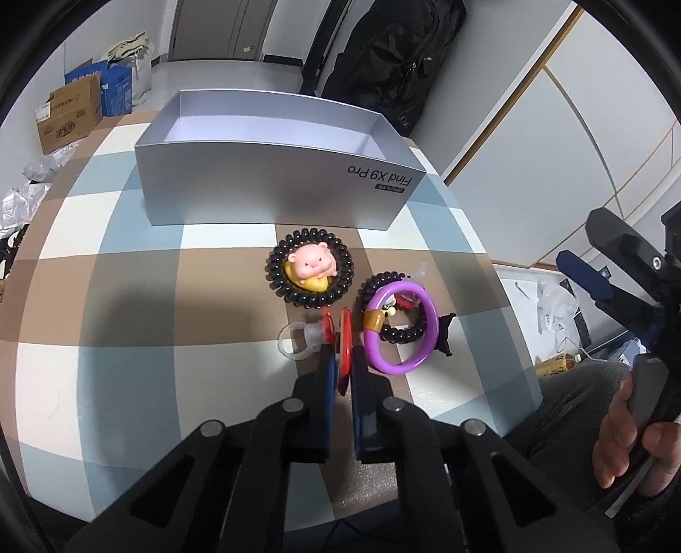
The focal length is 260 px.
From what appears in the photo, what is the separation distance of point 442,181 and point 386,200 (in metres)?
0.17

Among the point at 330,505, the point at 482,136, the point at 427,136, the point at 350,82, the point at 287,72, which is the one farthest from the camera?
the point at 287,72

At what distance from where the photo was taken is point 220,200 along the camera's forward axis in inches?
5.55

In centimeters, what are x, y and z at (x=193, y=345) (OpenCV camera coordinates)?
(-7.4, 2.8, 11.6)

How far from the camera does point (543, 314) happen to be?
98.2 cm

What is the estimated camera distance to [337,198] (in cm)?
16.3

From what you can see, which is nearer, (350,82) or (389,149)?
(389,149)

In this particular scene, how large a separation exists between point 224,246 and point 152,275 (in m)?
0.05

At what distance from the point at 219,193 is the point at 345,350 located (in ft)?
0.38

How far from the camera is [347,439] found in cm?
11.8

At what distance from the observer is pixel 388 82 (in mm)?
360

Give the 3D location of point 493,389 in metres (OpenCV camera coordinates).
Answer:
(0.115, 0.075, 0.162)

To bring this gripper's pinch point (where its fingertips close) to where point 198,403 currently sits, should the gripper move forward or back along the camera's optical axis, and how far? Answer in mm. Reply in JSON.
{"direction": "back", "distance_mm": 28}

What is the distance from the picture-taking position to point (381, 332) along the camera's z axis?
0.15 metres

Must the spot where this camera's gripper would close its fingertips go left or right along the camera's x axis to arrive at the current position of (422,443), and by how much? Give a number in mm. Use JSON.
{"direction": "right", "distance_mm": 22}

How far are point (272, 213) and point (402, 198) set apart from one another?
0.300 ft

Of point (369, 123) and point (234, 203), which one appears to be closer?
point (234, 203)

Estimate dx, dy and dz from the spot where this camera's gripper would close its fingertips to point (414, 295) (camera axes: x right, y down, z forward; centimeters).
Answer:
(4.5, -3.2, 2.2)

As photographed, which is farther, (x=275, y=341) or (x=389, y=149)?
(x=389, y=149)

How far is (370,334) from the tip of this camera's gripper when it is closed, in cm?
2.0

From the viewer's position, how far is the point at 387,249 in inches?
7.72

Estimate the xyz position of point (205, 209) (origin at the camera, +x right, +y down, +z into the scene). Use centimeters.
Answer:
(-8.4, -5.0, 14.3)

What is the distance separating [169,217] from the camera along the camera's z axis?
0.14 metres

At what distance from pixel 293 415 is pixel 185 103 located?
22.8cm

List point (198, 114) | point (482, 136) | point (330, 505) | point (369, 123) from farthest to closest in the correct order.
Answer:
point (482, 136) > point (369, 123) > point (198, 114) > point (330, 505)

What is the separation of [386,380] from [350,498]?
7.1 centimetres

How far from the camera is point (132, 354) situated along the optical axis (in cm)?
9.9
